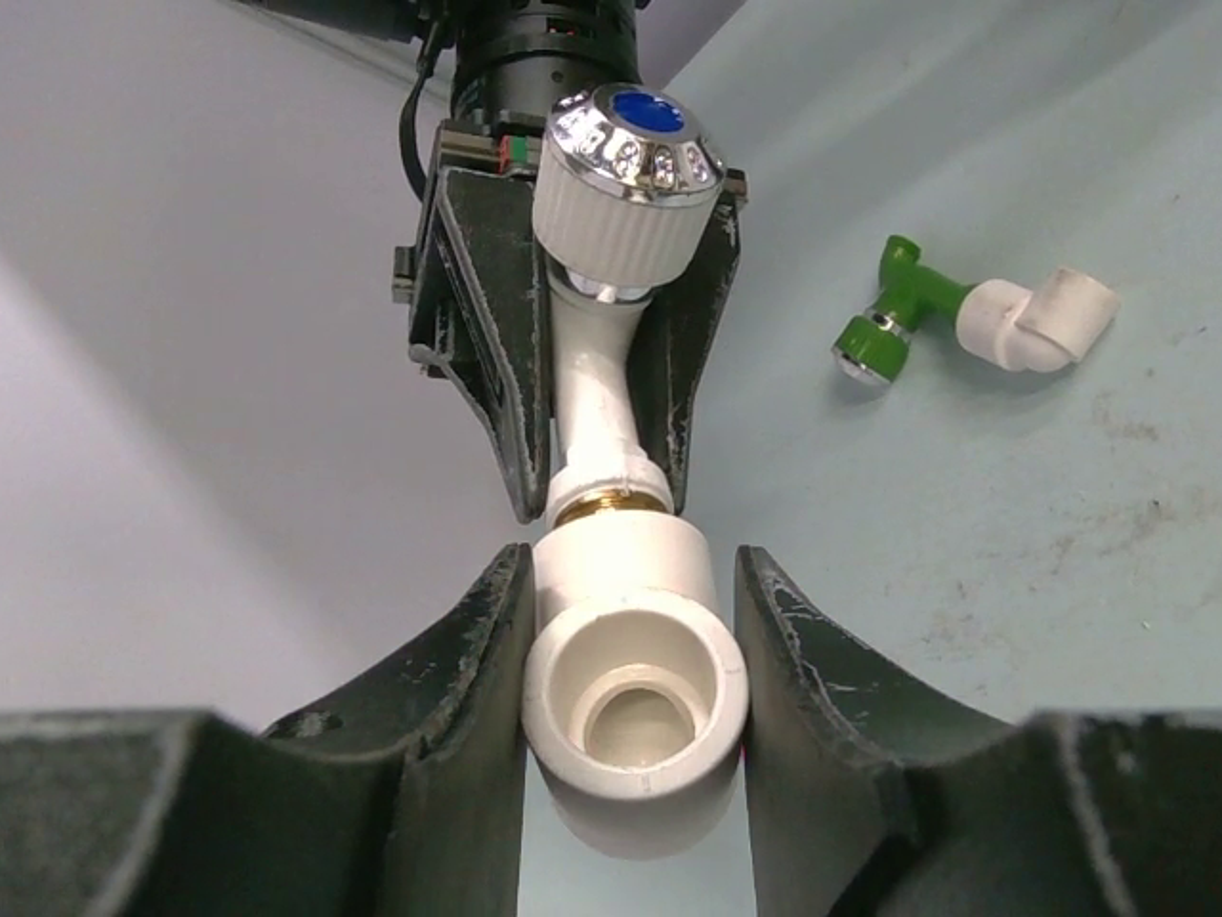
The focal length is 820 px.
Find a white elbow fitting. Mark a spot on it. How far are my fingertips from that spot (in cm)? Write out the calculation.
Where the fingertips would meet: at (647, 558), depth: about 14.9 cm
White elbow fitting: at (1028, 329), depth: about 36.7 cm
Ahead = object depth - fingertip depth = 36.7 - 14.9 = 21.8 cm
Right of the fingertips: about 16.7 cm
Down from the fingertips: about -7.6 cm
Total distance = sqrt(ahead^2 + right^2 + down^2) = sqrt(21.8^2 + 16.7^2 + (-7.6)^2) = 28.5 cm
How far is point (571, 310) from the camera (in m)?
0.184
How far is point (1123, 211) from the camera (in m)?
0.378
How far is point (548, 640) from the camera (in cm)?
12.7
